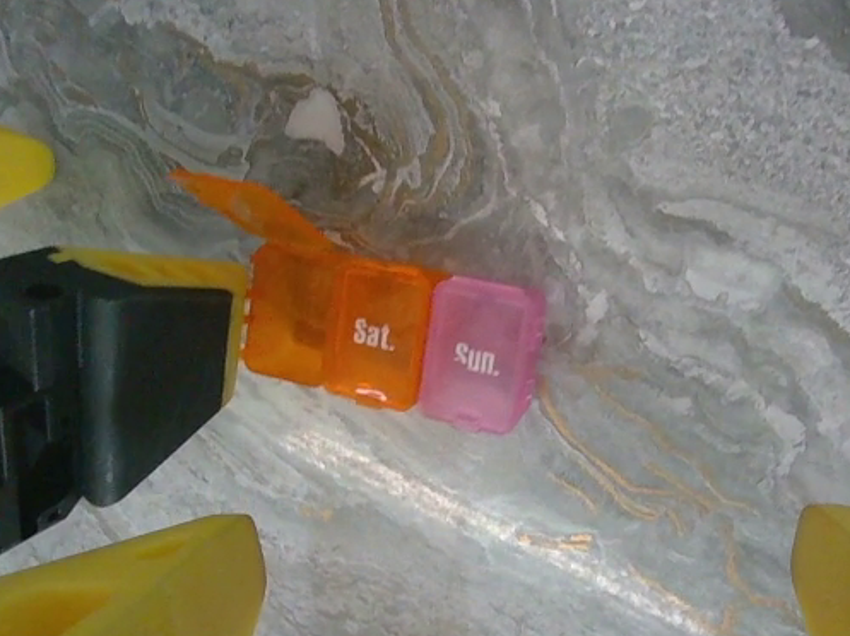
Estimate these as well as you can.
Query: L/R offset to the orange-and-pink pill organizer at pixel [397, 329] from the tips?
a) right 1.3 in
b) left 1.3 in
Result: b
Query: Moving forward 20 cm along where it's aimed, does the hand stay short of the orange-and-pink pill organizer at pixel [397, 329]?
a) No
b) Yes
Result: a
